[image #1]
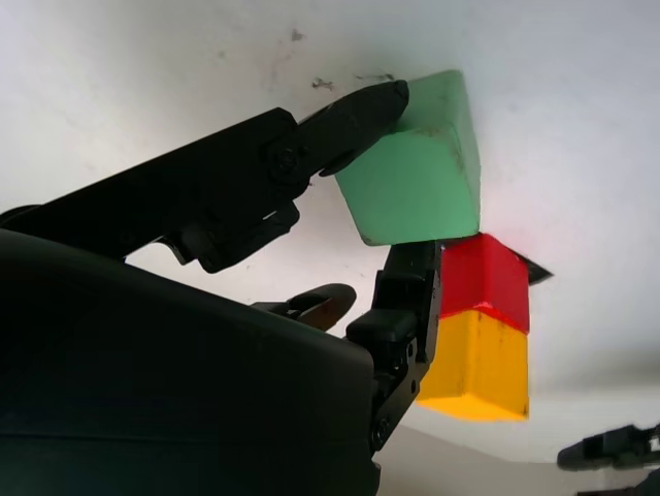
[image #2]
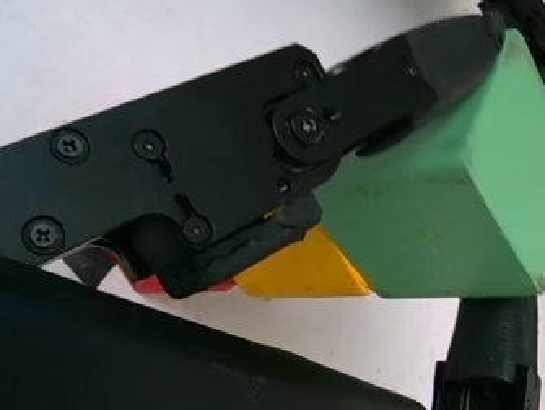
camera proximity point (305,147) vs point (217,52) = point (305,147)
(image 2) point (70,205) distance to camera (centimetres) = 7.6
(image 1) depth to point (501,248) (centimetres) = 25.4
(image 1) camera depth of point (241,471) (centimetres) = 6.6
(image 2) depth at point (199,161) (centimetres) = 8.4
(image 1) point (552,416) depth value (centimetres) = 55.0
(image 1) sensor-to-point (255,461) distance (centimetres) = 6.8
